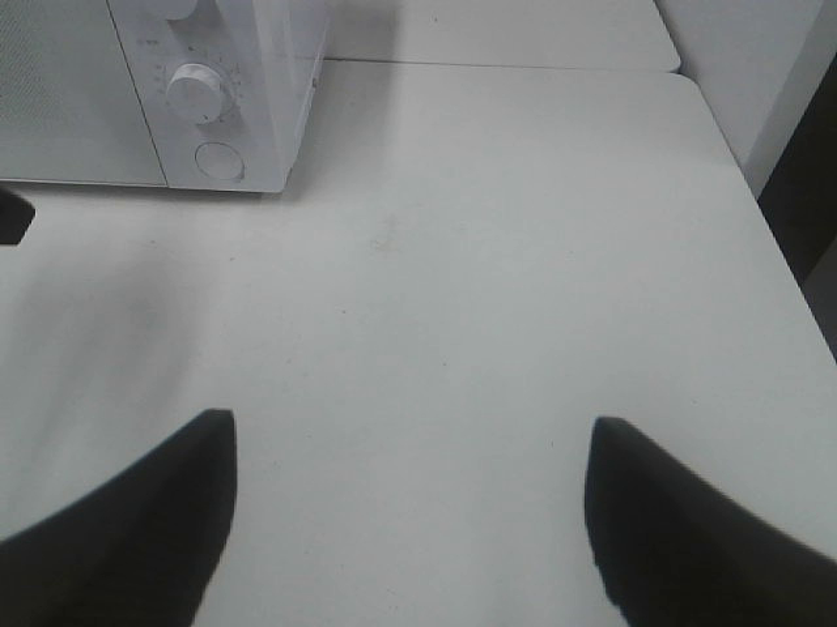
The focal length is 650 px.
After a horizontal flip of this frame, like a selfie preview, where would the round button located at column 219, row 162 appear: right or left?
right
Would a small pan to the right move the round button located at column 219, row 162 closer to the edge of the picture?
yes
